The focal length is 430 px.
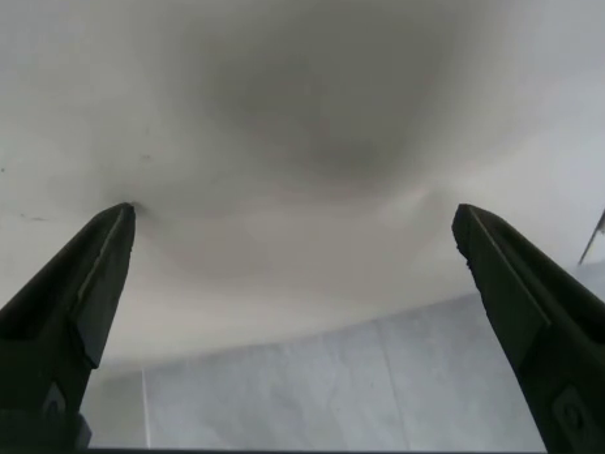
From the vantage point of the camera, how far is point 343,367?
2.431 ft

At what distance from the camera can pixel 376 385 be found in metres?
0.71

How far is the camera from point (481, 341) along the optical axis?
0.65 meters

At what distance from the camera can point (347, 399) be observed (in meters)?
0.73

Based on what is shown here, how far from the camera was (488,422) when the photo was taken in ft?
2.04

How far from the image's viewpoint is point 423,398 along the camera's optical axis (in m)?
0.67

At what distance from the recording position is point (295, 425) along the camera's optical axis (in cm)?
76.3

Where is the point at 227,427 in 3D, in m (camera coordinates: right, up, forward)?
(-0.148, -0.395, 0.832)

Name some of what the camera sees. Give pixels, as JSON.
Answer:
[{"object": "white panel", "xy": [280, 108]}]

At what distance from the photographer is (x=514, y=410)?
610 mm
